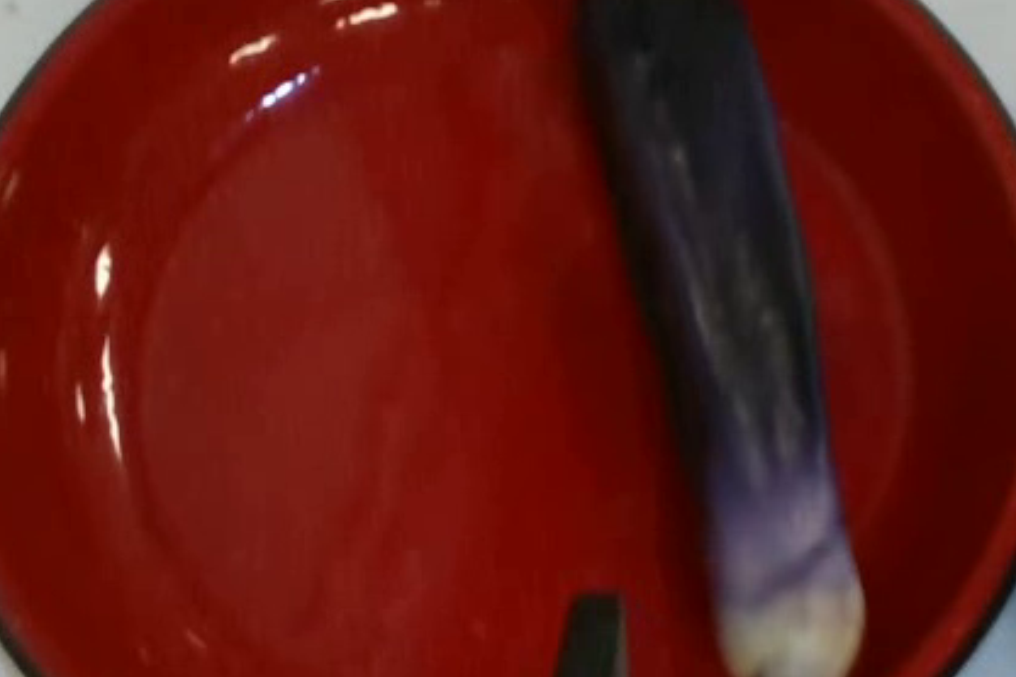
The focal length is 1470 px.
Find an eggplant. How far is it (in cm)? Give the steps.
Pixel: (678, 88)
Edge pixels: (667, 372), (813, 337)
Apparent size = √((813 - 667)² + (372 - 337)²) = 150 px
Actual size ≈ 3.2 cm
Depth = focal length · actual size / apparent size = 1470 · 3.2 / 150 = 31.4 cm
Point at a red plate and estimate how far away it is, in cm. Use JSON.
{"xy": [298, 424], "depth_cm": 33.7}
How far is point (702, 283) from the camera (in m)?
0.313
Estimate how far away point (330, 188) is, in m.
0.361
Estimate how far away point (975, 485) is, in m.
0.314
